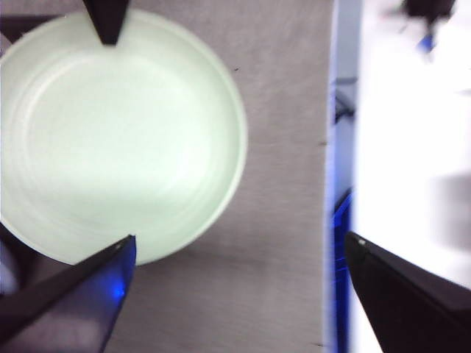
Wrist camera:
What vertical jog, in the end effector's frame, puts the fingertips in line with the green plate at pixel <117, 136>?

up 13 mm

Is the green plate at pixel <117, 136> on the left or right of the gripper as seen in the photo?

left

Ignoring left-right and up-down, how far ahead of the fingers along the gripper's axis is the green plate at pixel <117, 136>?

129 mm

